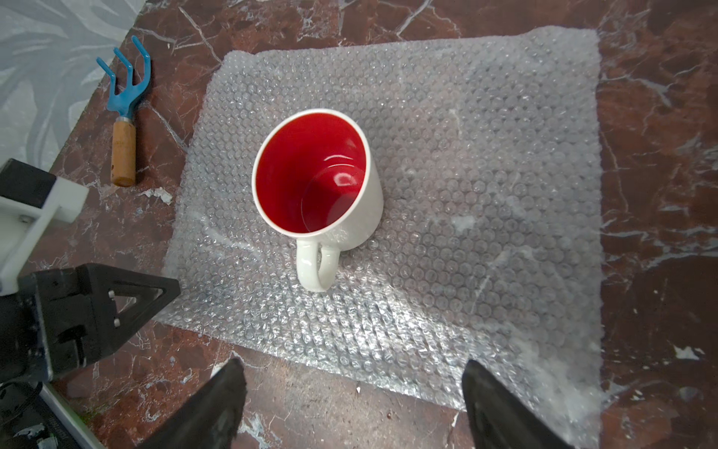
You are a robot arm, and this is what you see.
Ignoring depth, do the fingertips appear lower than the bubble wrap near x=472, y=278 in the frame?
yes
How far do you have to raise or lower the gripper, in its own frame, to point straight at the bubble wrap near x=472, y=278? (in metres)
0.040m down
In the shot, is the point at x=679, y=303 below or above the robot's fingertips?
above
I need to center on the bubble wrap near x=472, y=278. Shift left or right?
right
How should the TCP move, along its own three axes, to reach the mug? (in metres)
0.034m to the left; 0.024m up; 0.157m forward
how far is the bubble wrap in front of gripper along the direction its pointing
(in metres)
roughly 0.104m
